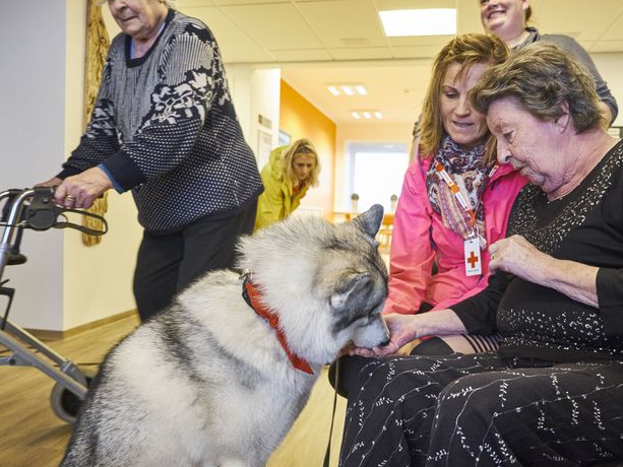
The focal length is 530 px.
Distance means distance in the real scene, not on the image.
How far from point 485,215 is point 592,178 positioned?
1.68 ft

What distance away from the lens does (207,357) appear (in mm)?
1272

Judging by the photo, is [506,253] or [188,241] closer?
[506,253]

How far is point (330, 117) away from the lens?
48.5 feet

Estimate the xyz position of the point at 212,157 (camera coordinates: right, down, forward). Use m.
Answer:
(-0.35, -0.27, 1.89)

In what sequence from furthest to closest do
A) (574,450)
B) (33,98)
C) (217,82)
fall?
1. (33,98)
2. (217,82)
3. (574,450)

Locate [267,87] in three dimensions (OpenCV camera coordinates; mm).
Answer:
(-653, -2190, 7906)

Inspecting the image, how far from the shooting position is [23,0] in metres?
4.08

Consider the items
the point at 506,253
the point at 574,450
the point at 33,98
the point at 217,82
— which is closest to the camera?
the point at 574,450

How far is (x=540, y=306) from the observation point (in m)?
1.20

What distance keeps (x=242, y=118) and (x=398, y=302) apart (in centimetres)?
596

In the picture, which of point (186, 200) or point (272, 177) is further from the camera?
point (272, 177)

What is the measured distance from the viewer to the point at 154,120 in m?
1.67

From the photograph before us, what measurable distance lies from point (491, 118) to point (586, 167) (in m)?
0.27

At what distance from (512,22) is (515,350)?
1883mm

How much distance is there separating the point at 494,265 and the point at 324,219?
1.43 ft

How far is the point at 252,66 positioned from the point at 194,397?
6496 millimetres

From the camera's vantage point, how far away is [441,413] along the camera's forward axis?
3.48 ft

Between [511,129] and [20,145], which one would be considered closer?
[511,129]

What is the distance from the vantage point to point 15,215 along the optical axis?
1684 mm

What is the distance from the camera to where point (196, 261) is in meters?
1.87

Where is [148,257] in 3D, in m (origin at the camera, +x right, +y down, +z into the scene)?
(-0.62, 0.09, 2.02)

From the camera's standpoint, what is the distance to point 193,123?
5.56 feet
